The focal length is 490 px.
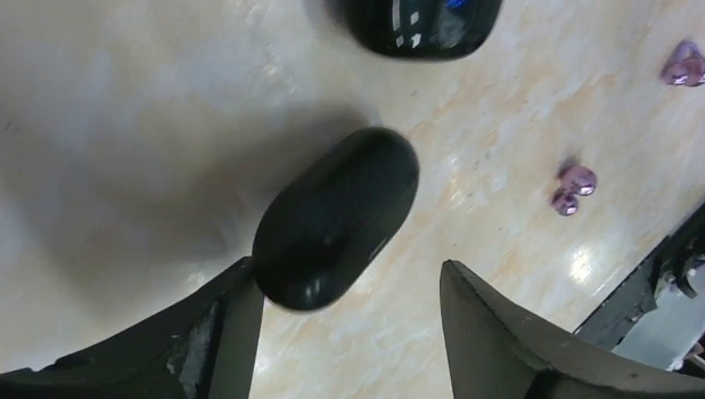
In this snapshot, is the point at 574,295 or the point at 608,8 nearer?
the point at 608,8

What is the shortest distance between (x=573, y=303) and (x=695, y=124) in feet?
0.535

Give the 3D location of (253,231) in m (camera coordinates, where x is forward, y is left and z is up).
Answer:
(0.154, 0.031, -0.010)

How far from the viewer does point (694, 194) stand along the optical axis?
46.2 centimetres

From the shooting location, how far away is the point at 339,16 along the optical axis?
5.40 inches

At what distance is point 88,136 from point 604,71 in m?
0.234

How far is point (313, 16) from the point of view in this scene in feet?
0.435

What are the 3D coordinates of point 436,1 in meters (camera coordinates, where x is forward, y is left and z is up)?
(0.126, -0.021, 0.050)

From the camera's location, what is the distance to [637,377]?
6.1 centimetres

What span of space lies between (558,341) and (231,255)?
10.0 cm

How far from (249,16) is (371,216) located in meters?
0.061

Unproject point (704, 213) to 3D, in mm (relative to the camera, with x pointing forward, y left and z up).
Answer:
(489, -351, -14)

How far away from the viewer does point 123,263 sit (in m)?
0.131

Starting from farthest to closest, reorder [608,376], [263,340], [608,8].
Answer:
1. [608,8]
2. [263,340]
3. [608,376]

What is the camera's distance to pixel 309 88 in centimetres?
14.2

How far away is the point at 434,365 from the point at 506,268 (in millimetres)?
69

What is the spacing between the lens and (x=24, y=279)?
11.6 centimetres

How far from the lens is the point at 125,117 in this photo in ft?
0.374

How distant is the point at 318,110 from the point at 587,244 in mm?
271

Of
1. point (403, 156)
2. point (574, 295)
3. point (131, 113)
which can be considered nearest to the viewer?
point (131, 113)

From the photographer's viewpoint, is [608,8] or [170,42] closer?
[170,42]

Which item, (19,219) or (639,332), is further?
(639,332)

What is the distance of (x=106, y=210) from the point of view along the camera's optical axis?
12.1 centimetres
